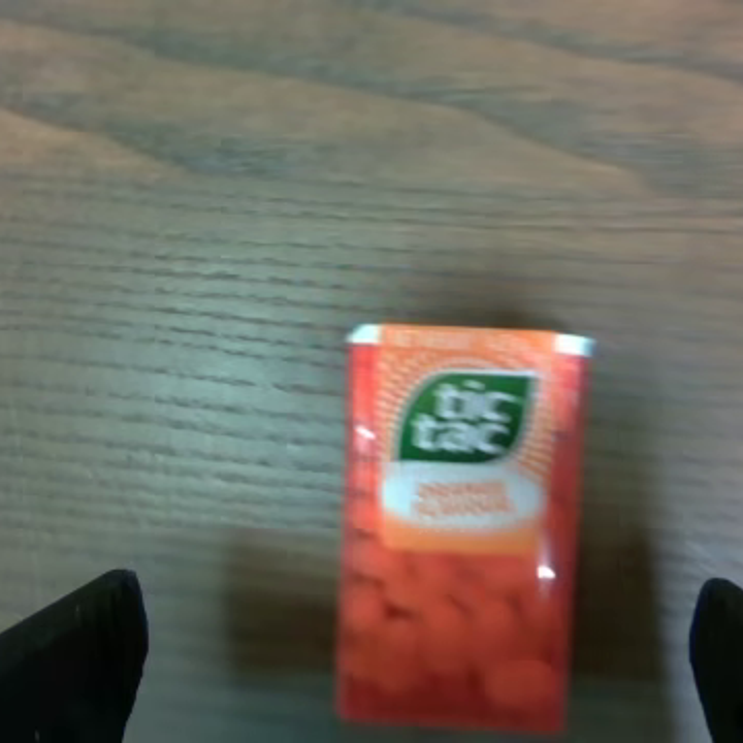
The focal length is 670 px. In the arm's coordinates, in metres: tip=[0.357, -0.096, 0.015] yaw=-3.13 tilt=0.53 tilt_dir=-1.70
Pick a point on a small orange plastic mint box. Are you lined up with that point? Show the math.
Small orange plastic mint box: at (467, 393)
Where the gripper would land: (405, 606)
Offset right in the picture: about 0.008 m
Offset up in the picture: about 0.033 m
Picture right, in the arm's axes = (cos(yaw), sin(yaw)) = (cos(-3.13), sin(-3.13)) = (-1.000, -0.012)
Picture up, in the arm's axes = (-sin(yaw), cos(yaw)) = (0.012, -1.000)
Move = offset right * picture right + offset up * picture up = 0.008 * (-1.000, -0.012) + 0.033 * (0.012, -1.000) = (-0.008, -0.033) m
Target = tip + move = (0.357, -0.096) + (-0.008, -0.033) = (0.349, -0.129) m
Length of the move = sqrt((-0.008)^2 + (-0.033)^2) = 0.034 m
Lined up (within 0.02 m)? 0.034 >= 0.02, so no
